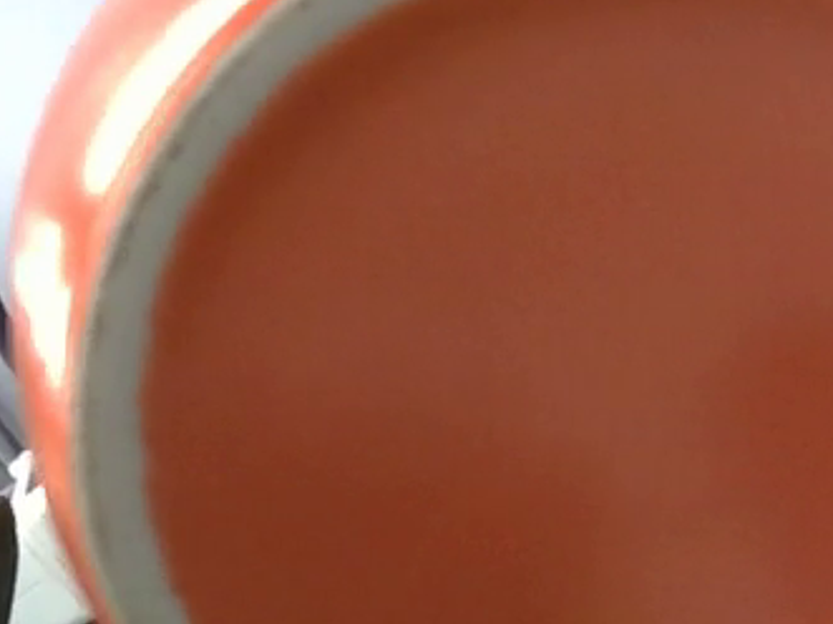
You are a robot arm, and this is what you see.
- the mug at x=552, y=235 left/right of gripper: Right
